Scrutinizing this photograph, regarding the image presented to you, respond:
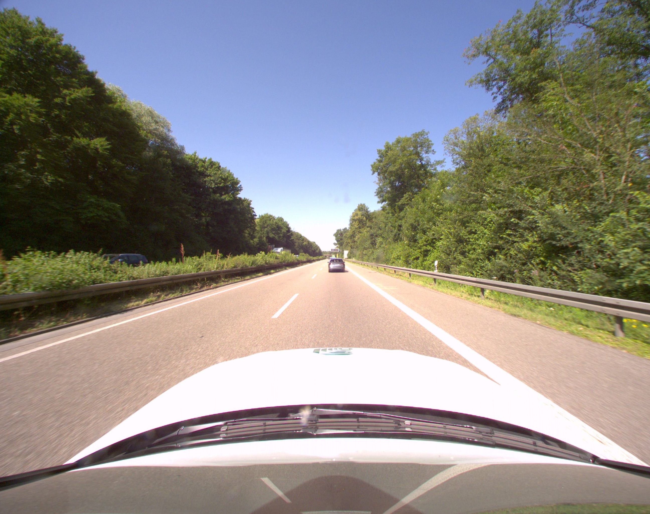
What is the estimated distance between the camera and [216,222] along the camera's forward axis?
4871 cm

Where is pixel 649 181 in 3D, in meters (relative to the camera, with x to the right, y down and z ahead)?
(8.90, -2.04, 6.78)

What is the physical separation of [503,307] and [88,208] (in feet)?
102

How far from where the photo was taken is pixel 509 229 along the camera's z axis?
32.6 feet

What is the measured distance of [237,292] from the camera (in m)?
10.8

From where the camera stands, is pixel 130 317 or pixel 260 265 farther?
pixel 260 265

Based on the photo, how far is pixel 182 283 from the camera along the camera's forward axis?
11.5 meters

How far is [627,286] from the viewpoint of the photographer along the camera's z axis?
563cm

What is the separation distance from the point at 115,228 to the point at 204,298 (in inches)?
989

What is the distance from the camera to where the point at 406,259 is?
22.8m

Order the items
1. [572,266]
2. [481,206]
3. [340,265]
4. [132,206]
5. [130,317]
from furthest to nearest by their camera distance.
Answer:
[132,206] > [340,265] > [481,206] > [572,266] > [130,317]

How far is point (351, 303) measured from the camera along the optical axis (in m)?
8.03

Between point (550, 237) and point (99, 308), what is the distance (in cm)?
1376

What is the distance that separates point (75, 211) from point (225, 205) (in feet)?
85.5

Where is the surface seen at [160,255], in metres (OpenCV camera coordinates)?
(-23.22, -0.04, 33.36)

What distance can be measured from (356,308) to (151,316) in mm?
5530

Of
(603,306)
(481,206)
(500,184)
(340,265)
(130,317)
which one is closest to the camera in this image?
(603,306)

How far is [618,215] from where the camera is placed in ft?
20.4

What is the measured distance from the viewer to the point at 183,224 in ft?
130

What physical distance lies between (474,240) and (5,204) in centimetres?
3066

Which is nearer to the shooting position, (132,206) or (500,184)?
(500,184)

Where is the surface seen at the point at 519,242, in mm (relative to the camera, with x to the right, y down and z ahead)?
(7328, -507, 9373)

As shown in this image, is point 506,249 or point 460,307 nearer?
point 460,307
